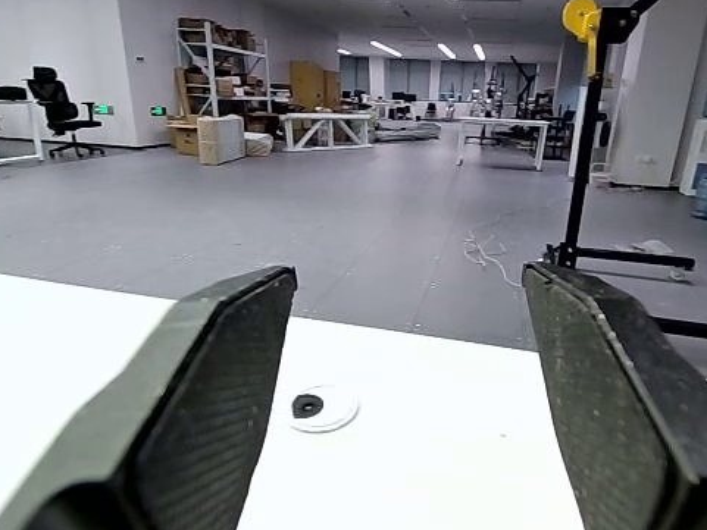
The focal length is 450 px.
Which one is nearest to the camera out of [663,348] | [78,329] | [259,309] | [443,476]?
[663,348]

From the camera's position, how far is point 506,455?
0.315m

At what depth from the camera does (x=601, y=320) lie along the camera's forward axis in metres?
0.065

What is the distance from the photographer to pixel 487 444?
326mm

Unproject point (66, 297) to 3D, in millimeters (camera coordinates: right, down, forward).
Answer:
(-327, 36, 551)

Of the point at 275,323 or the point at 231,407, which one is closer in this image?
the point at 231,407

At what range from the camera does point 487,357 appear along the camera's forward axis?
0.430m

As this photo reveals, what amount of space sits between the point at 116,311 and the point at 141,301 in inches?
1.14

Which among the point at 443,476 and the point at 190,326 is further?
the point at 443,476

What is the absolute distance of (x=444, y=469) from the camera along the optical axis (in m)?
0.306

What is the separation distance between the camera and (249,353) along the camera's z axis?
8.0cm

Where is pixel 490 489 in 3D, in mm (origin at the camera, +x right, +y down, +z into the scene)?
(90, 147, 289)

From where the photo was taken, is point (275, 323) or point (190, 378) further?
point (275, 323)

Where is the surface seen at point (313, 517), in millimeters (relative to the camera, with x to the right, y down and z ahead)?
(-23, 151, 276)

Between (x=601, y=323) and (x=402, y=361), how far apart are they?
1.210 feet

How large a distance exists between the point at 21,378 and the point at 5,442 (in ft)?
0.273

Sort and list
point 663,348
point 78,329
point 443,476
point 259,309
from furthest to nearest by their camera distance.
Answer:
point 78,329, point 443,476, point 259,309, point 663,348

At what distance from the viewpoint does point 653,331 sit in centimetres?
6.2

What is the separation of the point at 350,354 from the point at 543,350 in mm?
355

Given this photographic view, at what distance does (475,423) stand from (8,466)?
32.2 centimetres

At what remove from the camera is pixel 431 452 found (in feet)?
1.050

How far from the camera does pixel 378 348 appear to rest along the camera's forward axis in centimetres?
44.6

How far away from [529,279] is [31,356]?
1.580 ft
